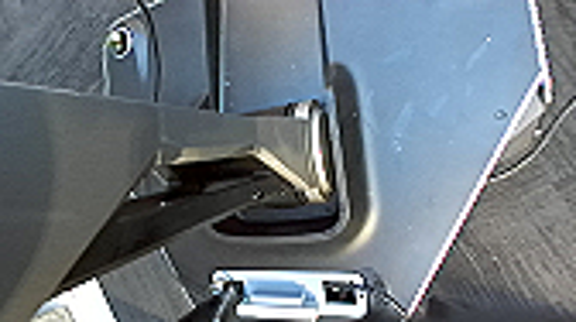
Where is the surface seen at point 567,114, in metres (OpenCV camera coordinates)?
(0.520, -0.089, 0.537)

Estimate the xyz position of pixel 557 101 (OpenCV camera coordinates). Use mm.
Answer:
(506, -114, 541)

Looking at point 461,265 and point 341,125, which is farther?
point 461,265

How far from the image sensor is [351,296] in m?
0.384

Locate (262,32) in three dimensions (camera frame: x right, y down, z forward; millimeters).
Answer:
(-27, -202, 461)

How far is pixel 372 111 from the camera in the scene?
1.261 ft

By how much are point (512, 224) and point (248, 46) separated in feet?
1.956

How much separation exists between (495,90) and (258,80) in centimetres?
30.8

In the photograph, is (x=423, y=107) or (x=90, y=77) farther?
(x=90, y=77)

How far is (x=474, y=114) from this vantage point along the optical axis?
337 mm

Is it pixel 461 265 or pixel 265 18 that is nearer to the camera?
pixel 265 18

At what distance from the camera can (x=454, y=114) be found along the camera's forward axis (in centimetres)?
34.5

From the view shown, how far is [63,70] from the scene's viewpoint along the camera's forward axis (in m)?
0.917

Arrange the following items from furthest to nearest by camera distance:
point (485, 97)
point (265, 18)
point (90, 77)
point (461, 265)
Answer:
point (90, 77) → point (461, 265) → point (265, 18) → point (485, 97)

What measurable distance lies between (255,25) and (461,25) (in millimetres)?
281

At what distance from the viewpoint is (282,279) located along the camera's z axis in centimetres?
41.6

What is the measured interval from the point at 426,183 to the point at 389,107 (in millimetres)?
103

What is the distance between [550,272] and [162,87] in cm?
79.7

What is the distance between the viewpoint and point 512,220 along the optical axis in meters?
0.577

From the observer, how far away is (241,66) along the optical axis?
0.477 metres

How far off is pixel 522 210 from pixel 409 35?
44.2cm

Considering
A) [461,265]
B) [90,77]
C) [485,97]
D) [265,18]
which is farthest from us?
[90,77]

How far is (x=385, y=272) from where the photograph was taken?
36.7cm
